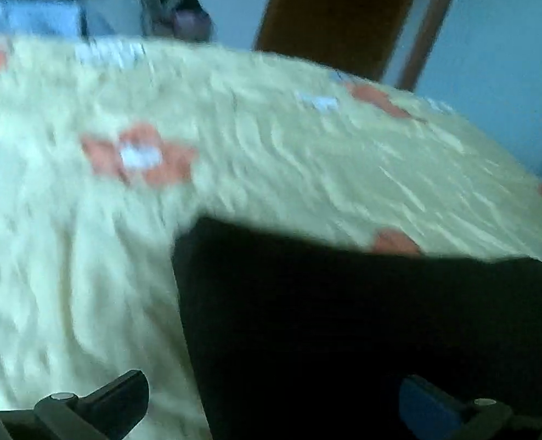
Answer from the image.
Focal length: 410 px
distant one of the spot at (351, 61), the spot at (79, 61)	the spot at (351, 61)
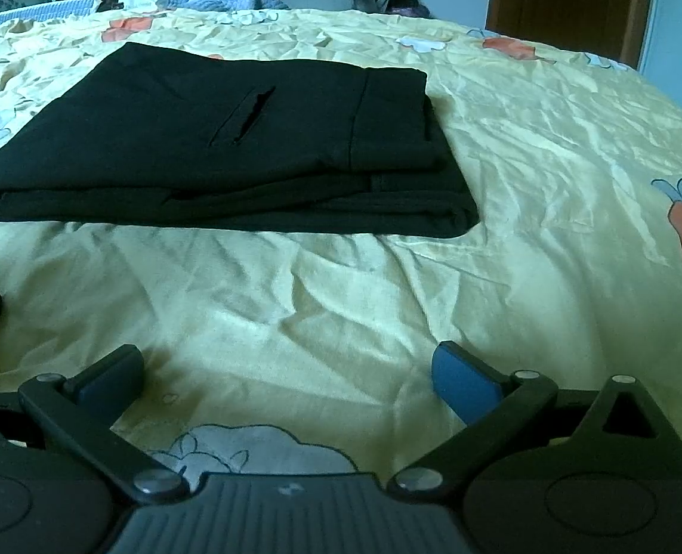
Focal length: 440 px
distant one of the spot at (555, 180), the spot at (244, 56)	the spot at (244, 56)
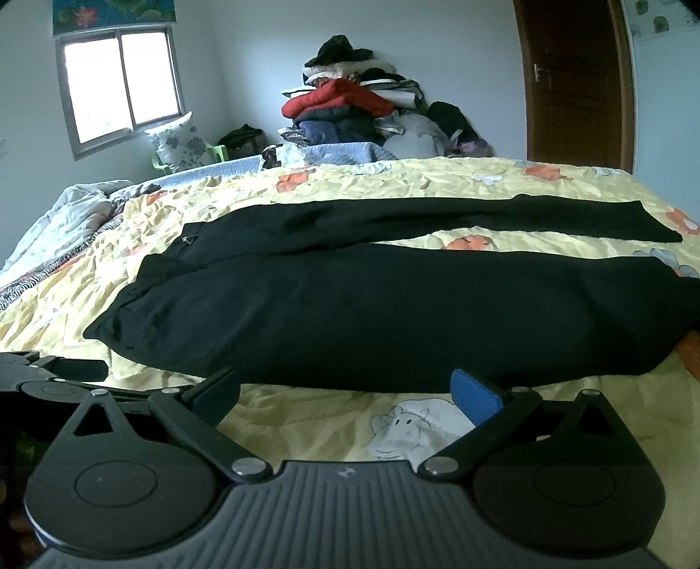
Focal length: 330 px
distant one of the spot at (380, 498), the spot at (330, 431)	the spot at (330, 431)
